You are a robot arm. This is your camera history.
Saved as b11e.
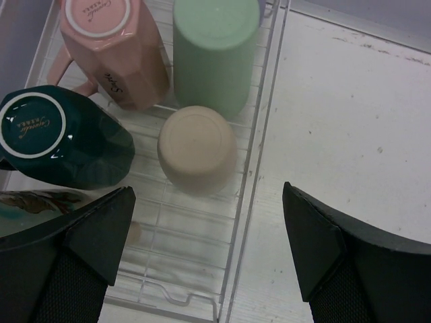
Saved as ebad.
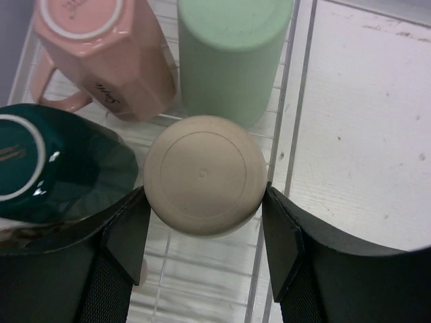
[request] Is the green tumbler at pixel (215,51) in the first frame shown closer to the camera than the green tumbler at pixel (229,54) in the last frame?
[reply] No.
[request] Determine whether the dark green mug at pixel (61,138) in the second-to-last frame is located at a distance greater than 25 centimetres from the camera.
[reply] No.
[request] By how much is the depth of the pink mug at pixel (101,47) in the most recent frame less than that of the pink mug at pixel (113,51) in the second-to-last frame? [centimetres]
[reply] 4.6 centimetres.
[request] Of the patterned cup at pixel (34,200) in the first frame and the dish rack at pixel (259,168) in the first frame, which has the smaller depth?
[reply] The patterned cup.
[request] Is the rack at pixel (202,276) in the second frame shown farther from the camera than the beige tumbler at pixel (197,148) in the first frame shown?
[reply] Yes.
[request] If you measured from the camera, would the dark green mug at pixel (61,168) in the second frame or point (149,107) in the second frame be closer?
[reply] The dark green mug at pixel (61,168) in the second frame.
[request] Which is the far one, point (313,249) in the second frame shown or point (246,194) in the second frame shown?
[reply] Point (246,194) in the second frame shown.
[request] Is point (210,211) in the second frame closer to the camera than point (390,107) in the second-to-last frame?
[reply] Yes.
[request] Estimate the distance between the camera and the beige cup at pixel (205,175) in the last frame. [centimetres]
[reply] Roughly 12.8 centimetres.
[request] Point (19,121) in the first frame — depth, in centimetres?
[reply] Roughly 17.7 centimetres.
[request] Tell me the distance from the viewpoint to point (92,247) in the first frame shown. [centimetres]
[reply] Roughly 10.6 centimetres.
